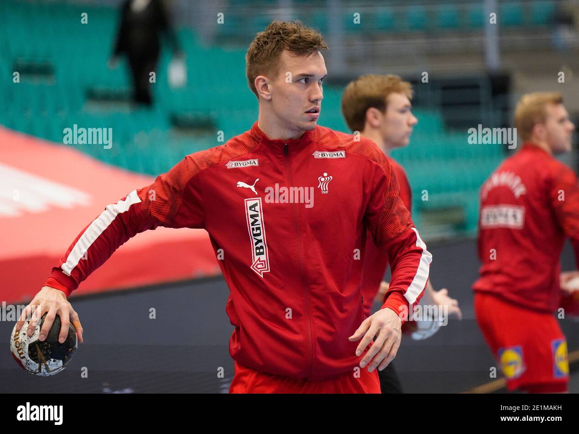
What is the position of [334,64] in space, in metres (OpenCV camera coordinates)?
(0.74, -2.51, 11.70)

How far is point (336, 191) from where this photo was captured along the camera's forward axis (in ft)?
8.25

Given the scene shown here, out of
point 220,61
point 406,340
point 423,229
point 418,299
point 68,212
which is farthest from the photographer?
point 220,61

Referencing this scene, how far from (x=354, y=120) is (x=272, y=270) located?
155 centimetres

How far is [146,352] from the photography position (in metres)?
4.11

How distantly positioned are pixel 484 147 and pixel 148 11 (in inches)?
236

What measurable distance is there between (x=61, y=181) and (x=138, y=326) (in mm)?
3277

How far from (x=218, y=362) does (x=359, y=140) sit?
2.04m

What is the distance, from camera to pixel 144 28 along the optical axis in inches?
359

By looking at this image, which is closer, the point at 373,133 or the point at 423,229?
the point at 373,133

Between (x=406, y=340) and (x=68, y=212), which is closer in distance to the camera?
(x=406, y=340)

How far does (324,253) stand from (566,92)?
1238 cm

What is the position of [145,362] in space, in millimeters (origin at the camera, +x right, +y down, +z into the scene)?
(-823, 832, 4062)

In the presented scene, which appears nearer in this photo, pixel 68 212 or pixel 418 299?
pixel 418 299

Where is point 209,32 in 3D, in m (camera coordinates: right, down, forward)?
(-1.45, -3.33, 12.83)

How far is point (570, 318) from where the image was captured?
230 inches

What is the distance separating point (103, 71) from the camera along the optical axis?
392 inches

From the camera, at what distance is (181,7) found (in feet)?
43.3

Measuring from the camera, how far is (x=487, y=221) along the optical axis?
181 inches

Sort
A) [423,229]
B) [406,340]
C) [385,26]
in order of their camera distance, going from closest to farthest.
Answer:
[406,340] → [423,229] → [385,26]

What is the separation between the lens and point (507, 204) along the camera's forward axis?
4465mm

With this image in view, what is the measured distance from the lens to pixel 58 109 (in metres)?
8.70

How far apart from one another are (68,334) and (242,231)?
0.69 m
